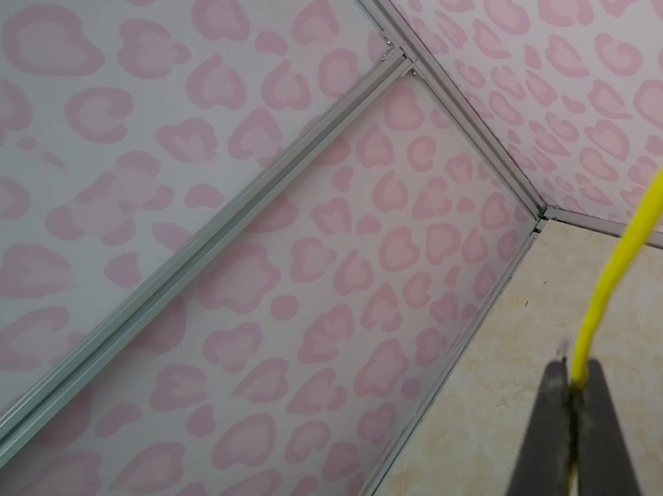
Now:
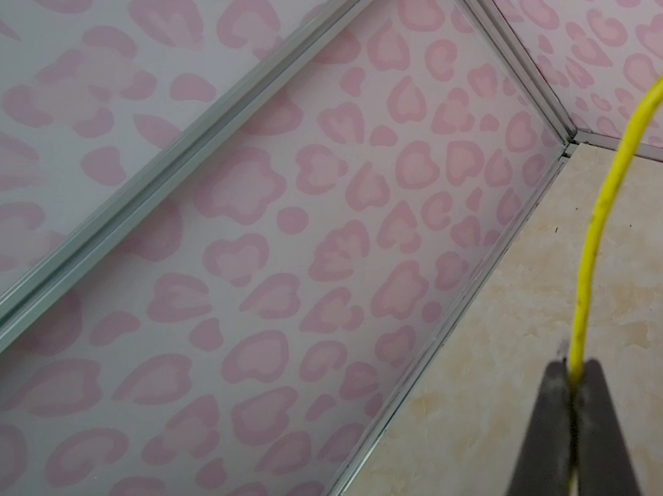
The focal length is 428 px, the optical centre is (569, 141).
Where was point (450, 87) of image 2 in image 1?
[429, 176]
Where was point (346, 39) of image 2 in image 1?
[338, 143]
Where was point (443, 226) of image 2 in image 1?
[423, 304]
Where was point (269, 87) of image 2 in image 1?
[271, 192]
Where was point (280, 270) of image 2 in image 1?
[271, 355]
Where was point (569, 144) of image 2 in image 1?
[540, 220]
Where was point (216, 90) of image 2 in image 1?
[224, 196]
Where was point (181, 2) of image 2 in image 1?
[200, 125]
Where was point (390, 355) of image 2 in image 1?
[372, 433]
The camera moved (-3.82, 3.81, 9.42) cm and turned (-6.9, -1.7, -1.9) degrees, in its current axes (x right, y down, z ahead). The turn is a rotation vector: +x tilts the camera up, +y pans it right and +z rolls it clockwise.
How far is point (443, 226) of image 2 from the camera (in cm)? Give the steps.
Match in image 1: (423, 304)
Lens distortion: small, but non-square pixels can throw off triangulation
Estimated depth ≈ 70.1 cm
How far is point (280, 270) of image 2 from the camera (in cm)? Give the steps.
Match in image 1: (271, 355)
Lens distortion: small, but non-square pixels can throw off triangulation
Estimated depth ≈ 55.3 cm
